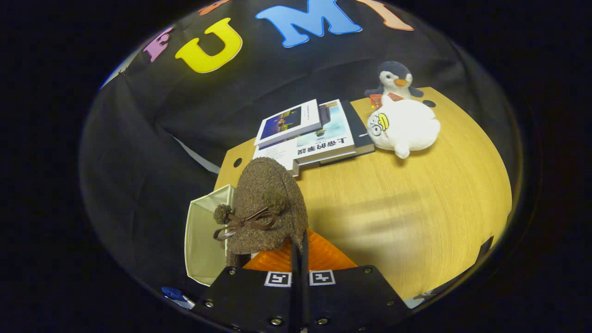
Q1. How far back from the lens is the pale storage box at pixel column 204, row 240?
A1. 323 mm

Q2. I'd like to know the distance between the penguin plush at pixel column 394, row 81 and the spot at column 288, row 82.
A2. 434 mm

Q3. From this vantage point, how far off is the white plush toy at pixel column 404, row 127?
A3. 269 mm

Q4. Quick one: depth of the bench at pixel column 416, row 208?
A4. 249 mm

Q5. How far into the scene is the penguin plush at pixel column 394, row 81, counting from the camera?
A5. 265 mm

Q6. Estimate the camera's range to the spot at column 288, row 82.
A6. 538 mm

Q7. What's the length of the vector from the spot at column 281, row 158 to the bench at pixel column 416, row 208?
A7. 376 mm

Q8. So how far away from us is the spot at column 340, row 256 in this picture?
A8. 89 mm

